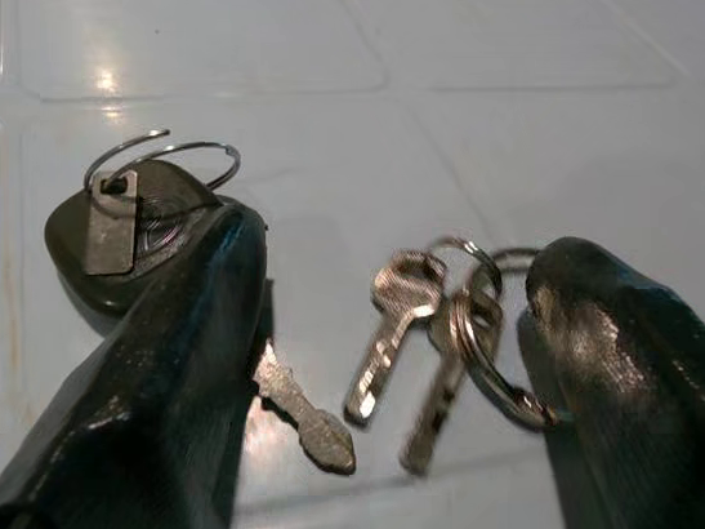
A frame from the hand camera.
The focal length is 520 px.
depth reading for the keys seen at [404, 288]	114 mm
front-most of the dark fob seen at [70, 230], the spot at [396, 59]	The dark fob seen at [70, 230]
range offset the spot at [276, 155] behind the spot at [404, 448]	44 mm
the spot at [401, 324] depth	108 mm
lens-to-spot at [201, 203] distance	109 mm
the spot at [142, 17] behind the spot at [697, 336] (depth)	108 mm
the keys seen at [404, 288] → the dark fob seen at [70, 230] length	68 mm
